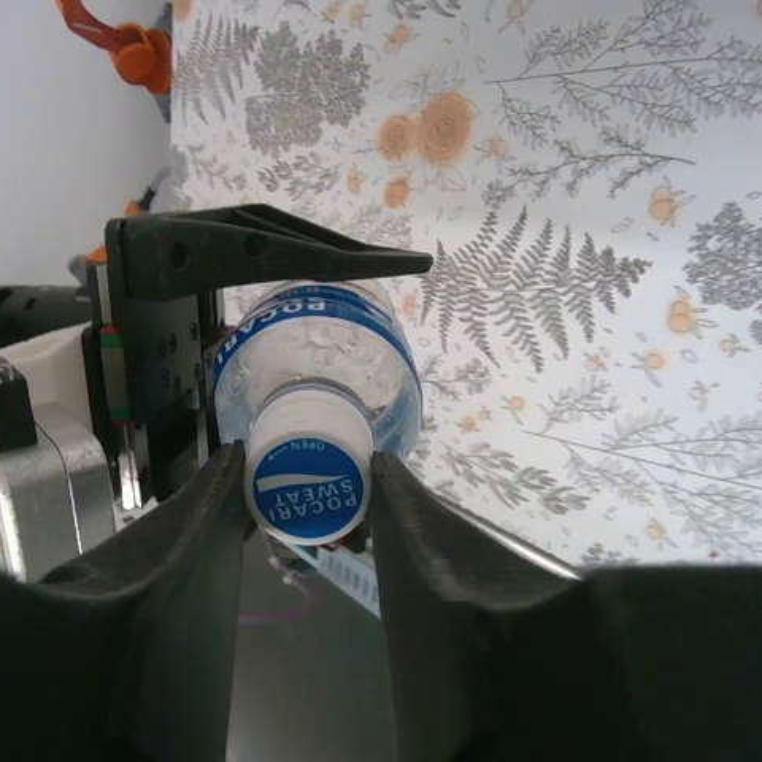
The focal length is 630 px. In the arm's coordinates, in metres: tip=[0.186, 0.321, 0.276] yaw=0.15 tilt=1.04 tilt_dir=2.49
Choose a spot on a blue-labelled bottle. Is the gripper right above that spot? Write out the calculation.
Blue-labelled bottle: pixel (316, 372)
Where the gripper would land: (706, 352)
Gap right in the picture ≈ -0.016 m
Gap up in the picture ≈ 0.017 m, ignoring height (the point only appears below the landing spot because of the viewpoint)
Picture right, in the arm's axes = (cos(yaw), sin(yaw)) = (cos(0.15), sin(0.15)) = (0.989, 0.149)
Picture up, in the arm's axes = (-sin(yaw), cos(yaw)) = (-0.149, 0.989)
Move = gap right × picture right + gap up × picture up = -0.016 × (0.989, 0.149) + 0.017 × (-0.149, 0.989) = (-0.018, 0.014) m
Target = tip + move = (0.186, 0.321) + (-0.018, 0.014) = (0.168, 0.335) m
Distance to move = √((-0.018)² + 0.014²) = 0.023 m
Lined up (within 0.02 m)? 0.023 ≥ 0.02, so no
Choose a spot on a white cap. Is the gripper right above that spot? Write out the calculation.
White cap: pixel (311, 443)
Where the gripper would land: (706, 352)
Gap right in the picture ≈ 0.012 m, ignoring height (the point only appears left of the landing spot because of the viewpoint)
Gap up in the picture ≈ 0.008 m, ignoring height (the point only appears below the landing spot because of the viewpoint)
Picture right, in the arm's axes = (cos(yaw), sin(yaw)) = (cos(0.15), sin(0.15)) = (0.989, 0.149)
Picture up, in the arm's axes = (-sin(yaw), cos(yaw)) = (-0.149, 0.989)
Move = gap right × picture right + gap up × picture up = 0.012 × (0.989, 0.149) + 0.008 × (-0.149, 0.989) = (0.011, 0.010) m
Target = tip + move = (0.186, 0.321) + (0.011, 0.010) = (0.197, 0.331) m
Distance to move = √(0.011² + 0.010²) = 0.015 m
Lined up (within 0.02 m)? 0.015 < 0.02, so yes
